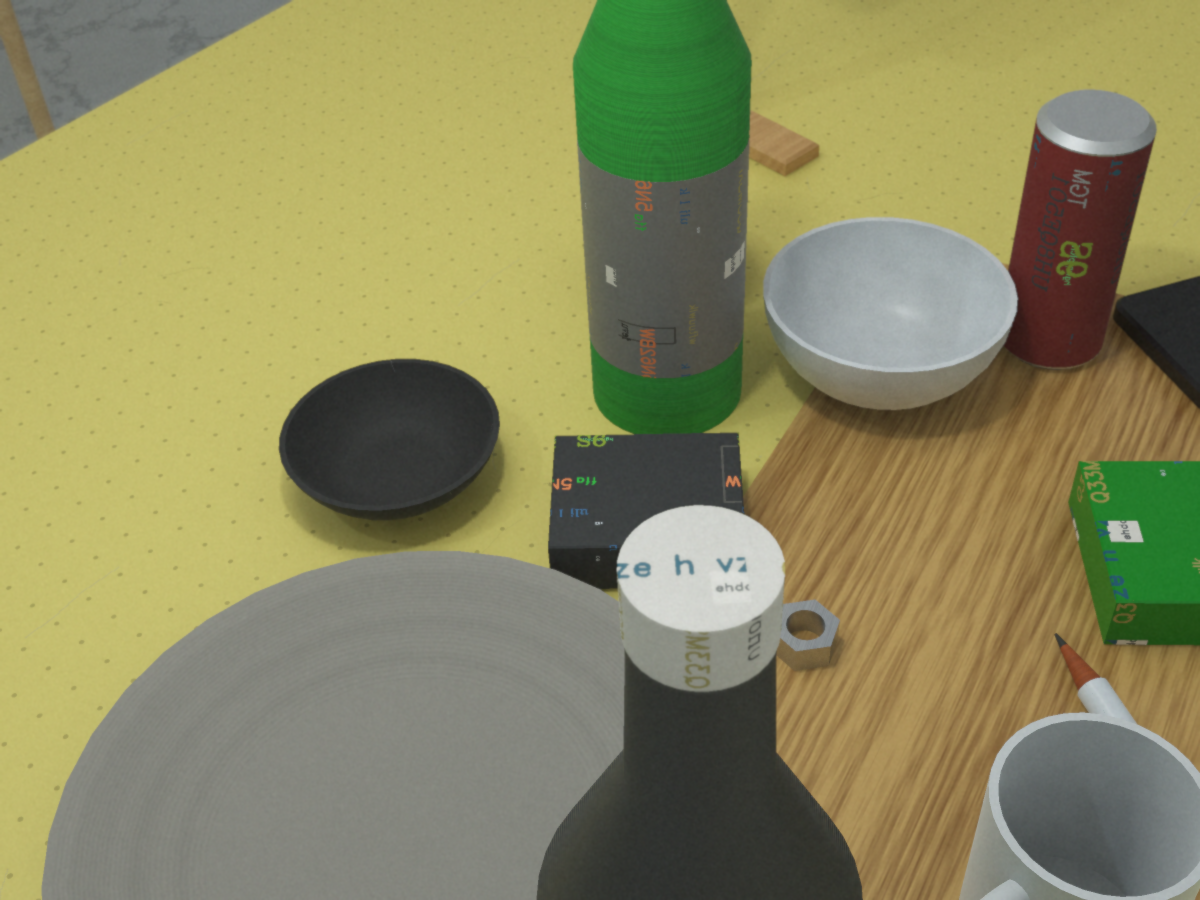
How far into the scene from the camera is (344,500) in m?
0.695

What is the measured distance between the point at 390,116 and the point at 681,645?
75.7 cm

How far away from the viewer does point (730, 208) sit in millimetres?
646

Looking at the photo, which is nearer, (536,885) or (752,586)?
(752,586)

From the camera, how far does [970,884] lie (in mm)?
500

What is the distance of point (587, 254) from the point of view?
679mm

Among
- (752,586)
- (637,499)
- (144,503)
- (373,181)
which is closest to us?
(752,586)

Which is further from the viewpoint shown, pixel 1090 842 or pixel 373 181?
pixel 373 181

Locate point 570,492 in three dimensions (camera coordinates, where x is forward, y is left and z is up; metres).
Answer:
(0.659, 0.013, -0.019)

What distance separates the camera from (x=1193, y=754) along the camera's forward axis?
22.85 inches

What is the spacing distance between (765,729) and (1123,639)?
0.384 meters

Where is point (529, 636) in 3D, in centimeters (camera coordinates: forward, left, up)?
(62.2, 3.0, -7.9)

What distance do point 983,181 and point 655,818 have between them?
657 millimetres

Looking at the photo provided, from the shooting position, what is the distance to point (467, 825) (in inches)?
22.32

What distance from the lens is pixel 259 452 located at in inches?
28.78

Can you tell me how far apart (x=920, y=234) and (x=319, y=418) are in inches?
12.59

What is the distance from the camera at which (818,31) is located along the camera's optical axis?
1.010m
